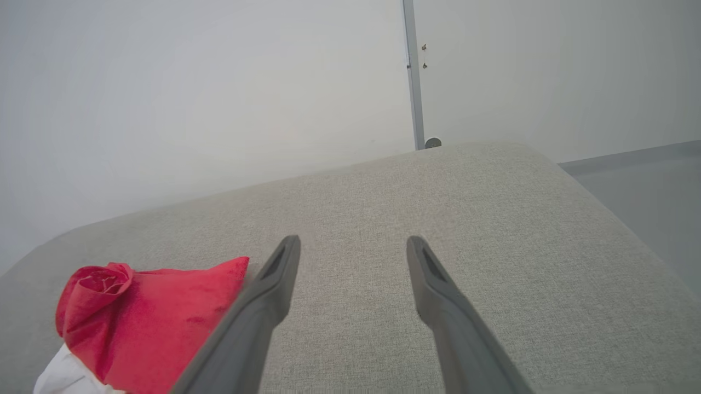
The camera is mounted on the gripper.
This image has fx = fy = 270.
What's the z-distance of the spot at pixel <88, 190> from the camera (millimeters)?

~766 mm

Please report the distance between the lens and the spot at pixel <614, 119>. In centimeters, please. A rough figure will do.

~70 cm

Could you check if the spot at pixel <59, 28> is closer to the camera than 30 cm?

no

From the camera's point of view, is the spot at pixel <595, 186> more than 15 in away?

yes

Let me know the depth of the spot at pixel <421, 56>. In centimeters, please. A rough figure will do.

~62 cm

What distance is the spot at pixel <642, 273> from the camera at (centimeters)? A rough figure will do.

~23 cm

